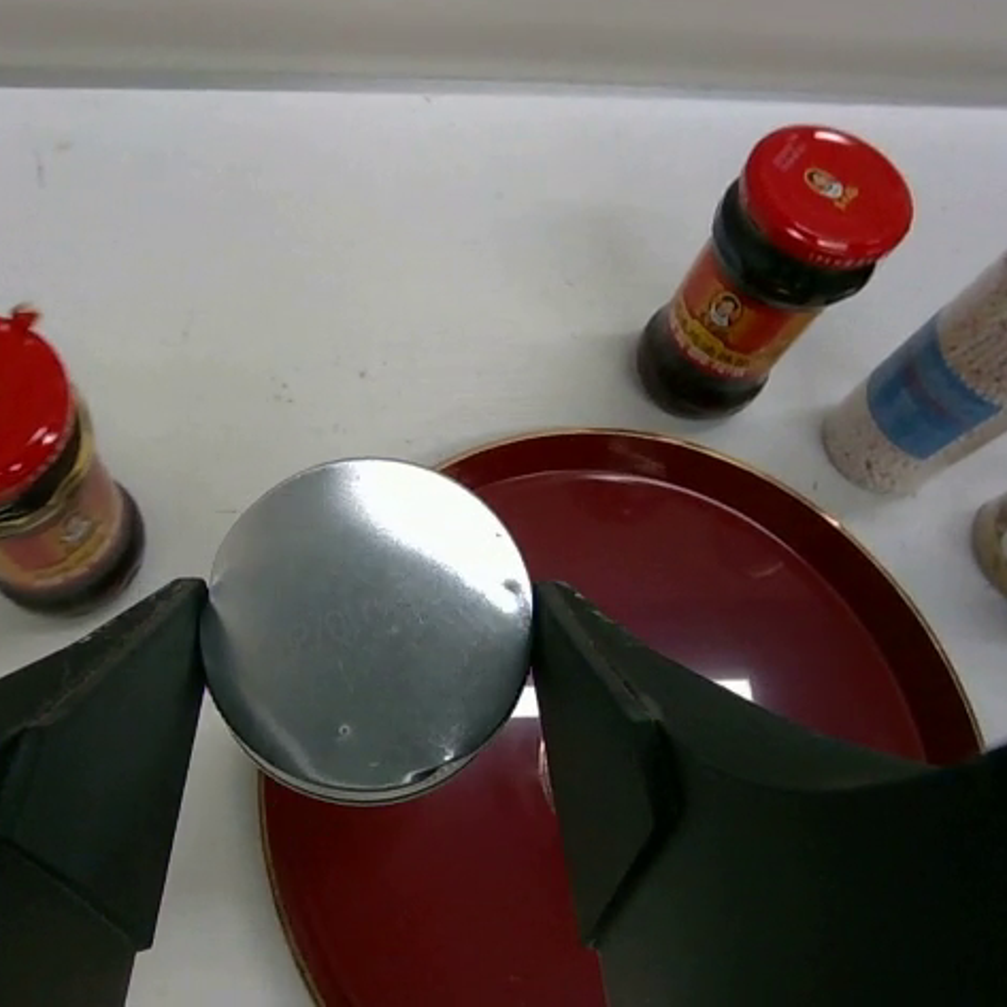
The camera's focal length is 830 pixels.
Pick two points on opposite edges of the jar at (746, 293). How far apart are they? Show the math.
Actual span ~ 14.2 cm
Opposite edges: (658, 405), (865, 146)
Span in the image = sqrt((865 - 658)**2 + (405 - 146)**2) = 332 px
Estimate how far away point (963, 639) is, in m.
0.391
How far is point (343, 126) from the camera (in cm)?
48.5
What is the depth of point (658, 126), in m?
0.507
